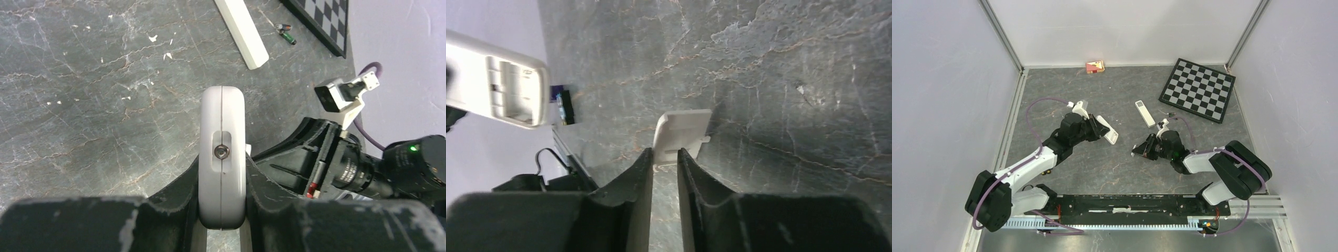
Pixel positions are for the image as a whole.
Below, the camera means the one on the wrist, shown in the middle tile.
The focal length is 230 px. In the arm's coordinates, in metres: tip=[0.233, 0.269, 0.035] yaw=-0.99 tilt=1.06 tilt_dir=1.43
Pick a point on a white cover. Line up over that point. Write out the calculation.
White cover: pixel (682, 128)
Going straight down, the gripper lands at: (665, 152)
Offset right in the image: about 0.012 m
Offset up in the image: about 0.018 m
Image right, in the arm's axes = (cos(yaw), sin(yaw)) = (cos(-0.99), sin(-0.99)) = (0.549, -0.836)
Image up, in the arm's axes = (-sin(yaw), cos(yaw)) = (0.836, 0.549)
Move = offset right * image right + offset up * image up = 0.012 * (0.549, -0.836) + 0.018 * (0.836, 0.549) = (0.022, 0.000) m
New position = tip + move = (0.233, 0.269) + (0.022, 0.000) = (0.255, 0.269) m
Length of the move = sqrt(0.022^2 + 0.000^2) = 0.022 m
Lined up already (within 0.02 m)? 0.022 >= 0.02, so no
